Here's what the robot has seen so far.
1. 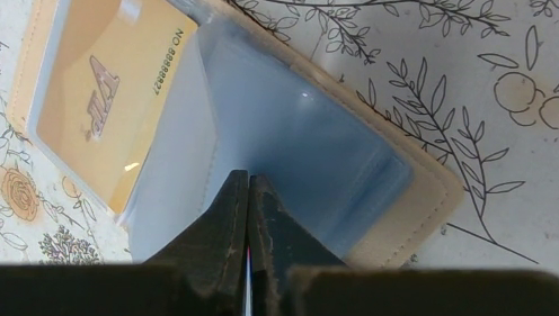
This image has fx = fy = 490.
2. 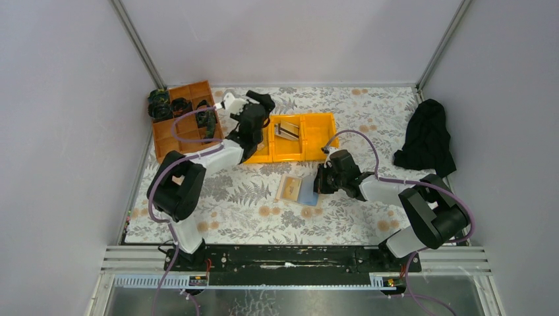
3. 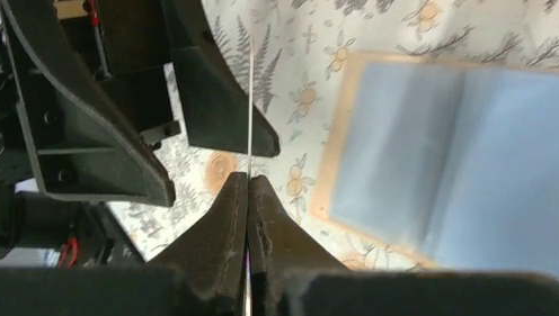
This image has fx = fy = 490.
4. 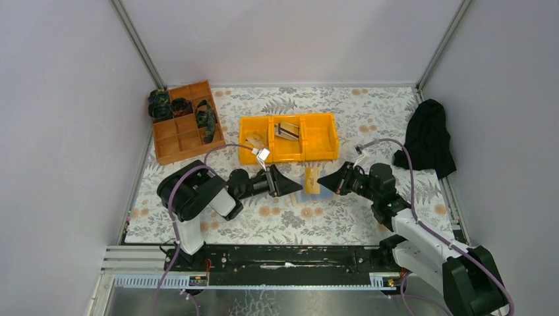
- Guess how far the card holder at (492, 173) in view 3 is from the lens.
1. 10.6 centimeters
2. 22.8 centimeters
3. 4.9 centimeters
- 2.
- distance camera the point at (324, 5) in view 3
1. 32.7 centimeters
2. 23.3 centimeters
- 1.
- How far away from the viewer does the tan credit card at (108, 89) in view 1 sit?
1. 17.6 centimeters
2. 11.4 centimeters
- 1.
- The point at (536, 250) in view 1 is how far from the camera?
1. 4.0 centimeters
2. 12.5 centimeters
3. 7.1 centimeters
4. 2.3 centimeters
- 2.
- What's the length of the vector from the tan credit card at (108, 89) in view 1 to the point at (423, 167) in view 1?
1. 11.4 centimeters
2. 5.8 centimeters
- 1.
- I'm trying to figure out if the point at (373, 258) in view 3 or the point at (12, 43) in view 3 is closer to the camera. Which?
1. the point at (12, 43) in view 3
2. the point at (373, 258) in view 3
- 1.
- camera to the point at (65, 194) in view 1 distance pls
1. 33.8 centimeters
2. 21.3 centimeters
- 2.
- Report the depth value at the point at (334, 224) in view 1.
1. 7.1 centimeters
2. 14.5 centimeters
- 2.
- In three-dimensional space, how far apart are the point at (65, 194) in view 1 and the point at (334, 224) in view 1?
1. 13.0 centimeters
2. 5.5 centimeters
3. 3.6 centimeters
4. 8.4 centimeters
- 1.
